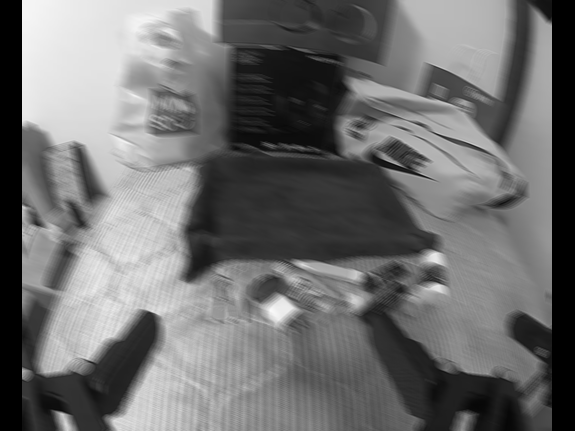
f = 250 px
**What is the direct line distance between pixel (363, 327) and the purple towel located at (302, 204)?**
Approximately 21.4 centimetres

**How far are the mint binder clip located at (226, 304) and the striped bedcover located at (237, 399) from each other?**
Approximately 10.4 centimetres

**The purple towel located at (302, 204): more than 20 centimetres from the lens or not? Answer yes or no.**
Yes

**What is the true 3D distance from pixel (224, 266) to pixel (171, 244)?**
Approximately 8.8 centimetres

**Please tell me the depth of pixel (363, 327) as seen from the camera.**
Approximately 26.0 centimetres

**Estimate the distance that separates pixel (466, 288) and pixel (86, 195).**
Approximately 97.8 centimetres

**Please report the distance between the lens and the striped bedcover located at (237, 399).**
Approximately 18.6 centimetres

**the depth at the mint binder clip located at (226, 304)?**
Approximately 25.0 centimetres

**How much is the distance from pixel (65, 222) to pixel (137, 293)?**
Approximately 50.1 centimetres

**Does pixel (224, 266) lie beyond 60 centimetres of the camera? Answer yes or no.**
No

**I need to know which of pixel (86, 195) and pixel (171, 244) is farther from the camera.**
Pixel (86, 195)

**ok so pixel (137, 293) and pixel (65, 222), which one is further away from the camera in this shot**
Pixel (65, 222)

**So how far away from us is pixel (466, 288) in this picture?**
Approximately 31.2 centimetres

